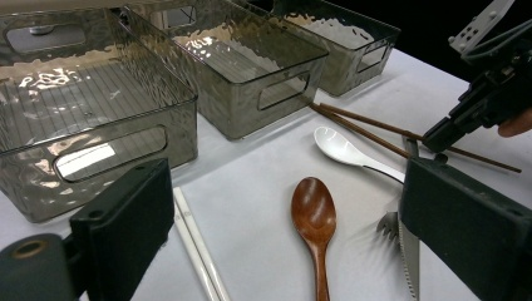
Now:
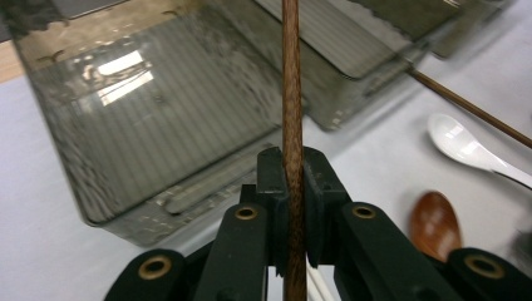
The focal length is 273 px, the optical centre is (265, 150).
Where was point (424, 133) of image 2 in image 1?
[314, 143]
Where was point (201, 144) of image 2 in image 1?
[117, 146]
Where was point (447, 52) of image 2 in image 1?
[337, 91]
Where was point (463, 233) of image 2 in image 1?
[341, 214]
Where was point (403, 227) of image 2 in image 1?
[288, 209]
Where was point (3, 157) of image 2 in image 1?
out of view
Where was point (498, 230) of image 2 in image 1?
[370, 211]
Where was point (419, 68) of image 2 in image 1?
[315, 101]
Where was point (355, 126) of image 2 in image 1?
[257, 137]
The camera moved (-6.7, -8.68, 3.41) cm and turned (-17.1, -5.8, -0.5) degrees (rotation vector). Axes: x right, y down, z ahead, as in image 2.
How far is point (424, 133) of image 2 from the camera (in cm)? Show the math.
Match in image 1: (314, 143)
Lens distortion: small
Corrected for the turn = (314, 143) rotated by (17.1, 5.8, 0.5) degrees = (347, 58)
Disparity in x = 347 - 424 = -77 px
Pixels from centre = 347 - 265 = 82 px
Depth = (focal length × move right - pixels from centre × move ahead) / disparity = (273 × (-6.7) - 82 × 3.41) / (-77) = (-1829.1 - 279.62) / (-77) = -2108.72 / (-77) = 27.4 cm
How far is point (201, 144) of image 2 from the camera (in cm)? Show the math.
Match in image 1: (117, 146)
Lens distortion: small
Corrected for the turn = (117, 146) rotated by (17.1, 5.8, 0.5) degrees = (145, 63)
Disparity in y = 63 - 144 = -81 px
Pixels from centre = 63 - 150 = -87 px
Depth = (focal length × move down - pixels from centre × move ahead) / disparity = (273 × (-8.68) - (-87) × 3.41) / (-81) = (-2369.64 - (-296.67)) / (-81) = -2072.97 / (-81) = 25.6 cm
